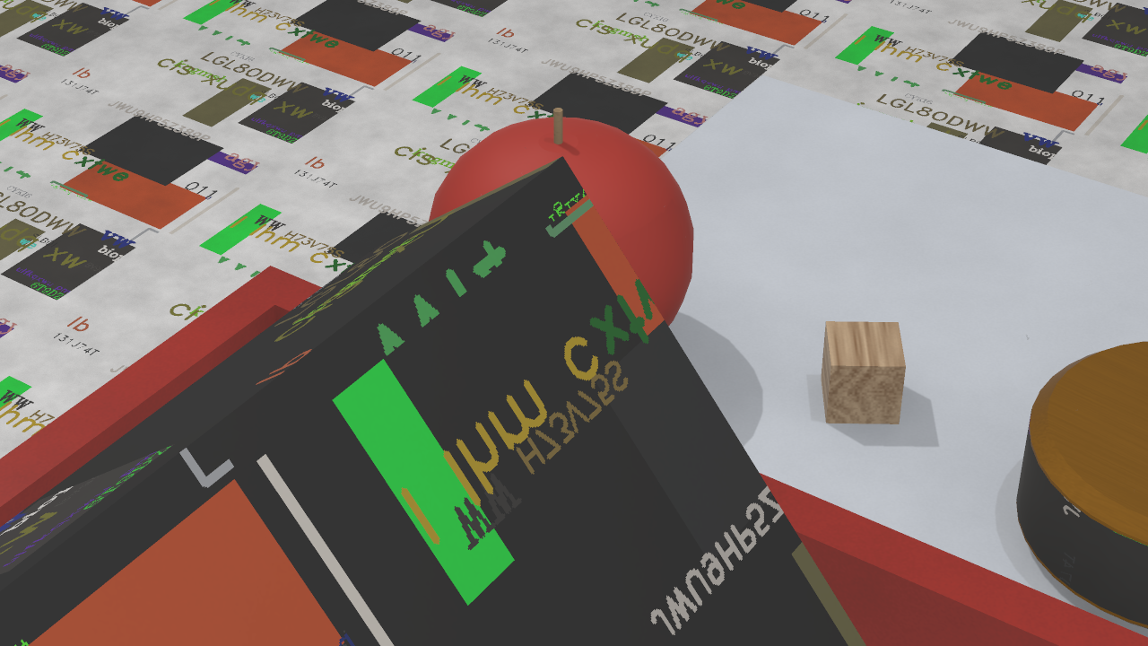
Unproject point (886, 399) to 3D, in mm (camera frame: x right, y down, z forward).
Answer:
(88, 21, 564)

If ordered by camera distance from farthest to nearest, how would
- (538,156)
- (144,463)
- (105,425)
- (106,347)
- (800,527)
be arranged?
(106,347) → (538,156) → (105,425) → (800,527) → (144,463)

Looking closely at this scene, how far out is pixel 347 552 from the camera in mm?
275

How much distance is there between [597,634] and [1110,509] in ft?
0.749

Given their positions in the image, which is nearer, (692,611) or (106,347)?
(692,611)

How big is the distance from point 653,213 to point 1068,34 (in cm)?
177.8

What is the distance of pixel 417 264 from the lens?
300mm

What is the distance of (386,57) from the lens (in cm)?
218.9

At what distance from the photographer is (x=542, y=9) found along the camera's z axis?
2.277 meters

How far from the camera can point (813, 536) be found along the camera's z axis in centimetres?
42.2

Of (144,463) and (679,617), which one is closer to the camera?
(144,463)

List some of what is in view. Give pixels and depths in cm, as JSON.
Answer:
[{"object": "block", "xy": [863, 372], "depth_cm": 55.8}]

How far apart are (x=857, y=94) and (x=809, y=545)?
1740mm

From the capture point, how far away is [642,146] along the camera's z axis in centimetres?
56.8

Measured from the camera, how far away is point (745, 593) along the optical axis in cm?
32.2

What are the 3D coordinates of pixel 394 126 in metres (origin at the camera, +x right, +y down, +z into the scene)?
(-0.185, -0.202, 2.073)

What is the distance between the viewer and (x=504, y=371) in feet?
0.988

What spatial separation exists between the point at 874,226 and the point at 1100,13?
5.631 feet
